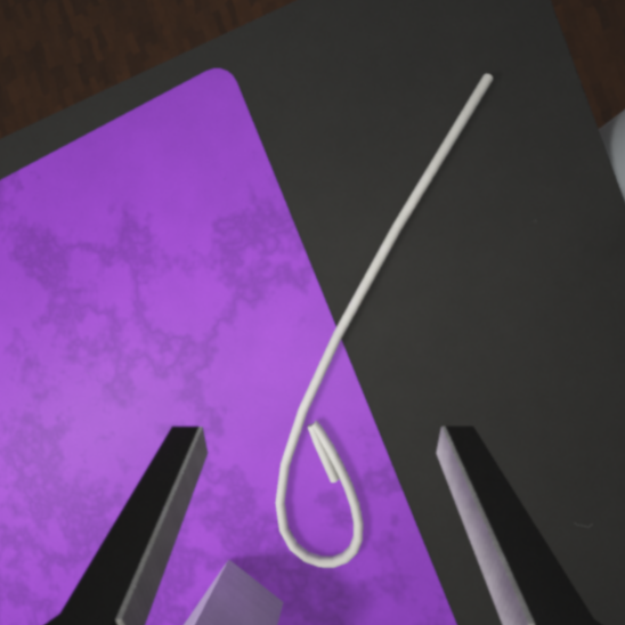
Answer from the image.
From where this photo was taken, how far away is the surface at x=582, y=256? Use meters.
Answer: ~0.191 m
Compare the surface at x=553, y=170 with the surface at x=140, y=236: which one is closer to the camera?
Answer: the surface at x=553, y=170
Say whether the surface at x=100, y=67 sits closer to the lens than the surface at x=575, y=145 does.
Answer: no
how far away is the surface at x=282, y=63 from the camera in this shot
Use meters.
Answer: ~0.212 m
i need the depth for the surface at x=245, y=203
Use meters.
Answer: ~0.216 m
